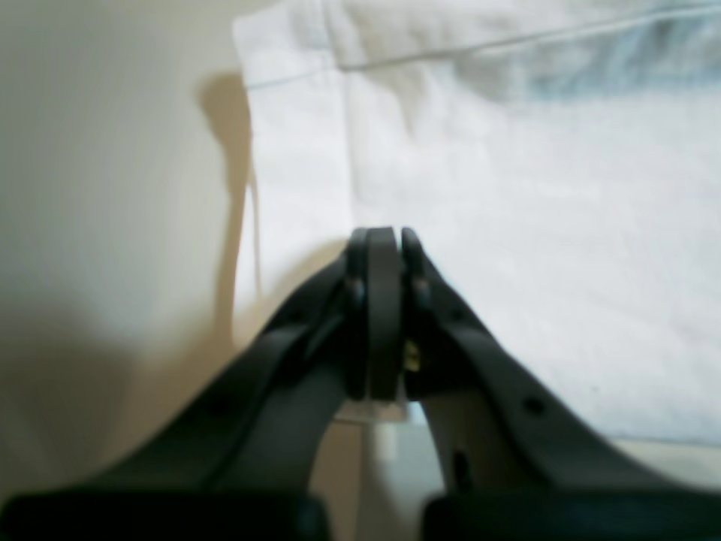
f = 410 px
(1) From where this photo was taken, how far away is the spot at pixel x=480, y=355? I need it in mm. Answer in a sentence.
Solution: The spot at pixel x=480, y=355 appears at a camera distance of 73 millimetres.
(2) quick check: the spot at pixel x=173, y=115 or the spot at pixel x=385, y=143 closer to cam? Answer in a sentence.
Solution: Out of the spot at pixel x=173, y=115 and the spot at pixel x=385, y=143, closest to the camera is the spot at pixel x=385, y=143.
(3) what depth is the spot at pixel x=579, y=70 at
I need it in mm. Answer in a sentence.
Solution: The depth of the spot at pixel x=579, y=70 is 117 millimetres.
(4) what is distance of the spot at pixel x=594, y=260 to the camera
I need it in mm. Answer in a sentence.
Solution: From the viewpoint of this photo, the spot at pixel x=594, y=260 is 117 millimetres away.
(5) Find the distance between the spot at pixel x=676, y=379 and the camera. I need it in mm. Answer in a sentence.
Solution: The scene depth at the spot at pixel x=676, y=379 is 109 millimetres.
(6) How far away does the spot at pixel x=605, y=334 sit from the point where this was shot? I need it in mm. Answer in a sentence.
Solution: From the viewpoint of this photo, the spot at pixel x=605, y=334 is 115 millimetres away.
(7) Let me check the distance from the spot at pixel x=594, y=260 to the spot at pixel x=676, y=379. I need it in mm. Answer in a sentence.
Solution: The direct distance between the spot at pixel x=594, y=260 and the spot at pixel x=676, y=379 works out to 40 millimetres.
